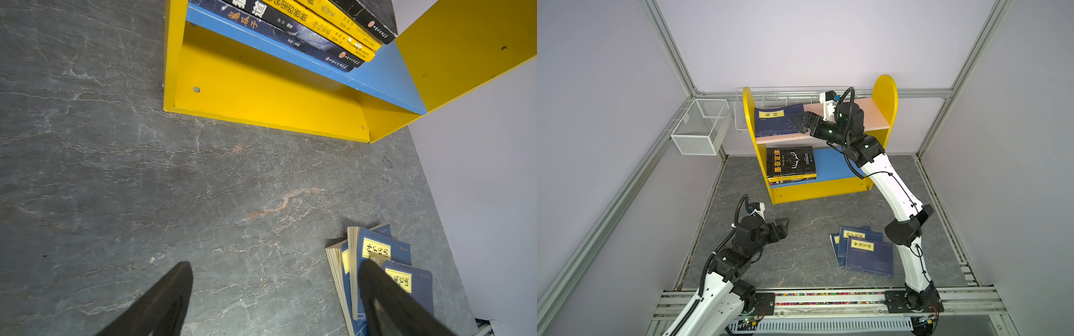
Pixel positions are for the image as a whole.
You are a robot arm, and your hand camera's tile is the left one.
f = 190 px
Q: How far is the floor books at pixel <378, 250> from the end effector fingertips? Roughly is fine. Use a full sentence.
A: The Euclidean distance from the gripper fingertips to the floor books at pixel <378, 250> is 338 millimetres.
